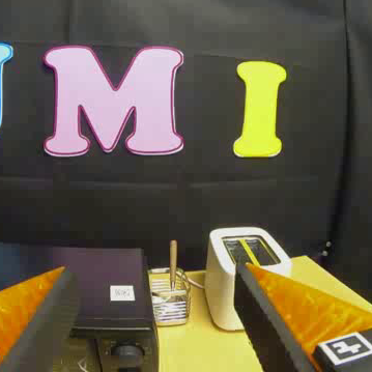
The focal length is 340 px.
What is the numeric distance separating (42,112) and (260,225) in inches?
28.65

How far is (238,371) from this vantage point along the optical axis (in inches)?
18.13

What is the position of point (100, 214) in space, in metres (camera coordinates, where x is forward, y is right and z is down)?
(0.877, -0.224, 0.089)

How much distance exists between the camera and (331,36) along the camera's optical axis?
988mm

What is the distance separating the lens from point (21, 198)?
80.9 cm

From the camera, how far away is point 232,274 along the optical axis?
1.724 ft

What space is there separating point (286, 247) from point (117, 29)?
91.7 centimetres

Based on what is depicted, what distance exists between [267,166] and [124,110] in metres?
0.459

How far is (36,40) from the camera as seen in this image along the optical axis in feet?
2.407

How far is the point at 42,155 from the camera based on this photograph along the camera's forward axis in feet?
2.635

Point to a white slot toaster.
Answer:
(243, 259)

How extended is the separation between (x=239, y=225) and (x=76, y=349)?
744mm

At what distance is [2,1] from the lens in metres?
0.677

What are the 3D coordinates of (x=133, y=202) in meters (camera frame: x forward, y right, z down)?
(0.896, -0.139, 0.053)

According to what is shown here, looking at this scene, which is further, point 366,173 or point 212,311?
point 366,173

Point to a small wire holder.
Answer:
[168, 300]

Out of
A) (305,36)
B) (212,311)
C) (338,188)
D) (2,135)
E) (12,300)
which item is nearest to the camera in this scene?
(12,300)

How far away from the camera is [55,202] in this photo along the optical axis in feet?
2.745

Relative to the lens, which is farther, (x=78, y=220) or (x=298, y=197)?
(x=298, y=197)
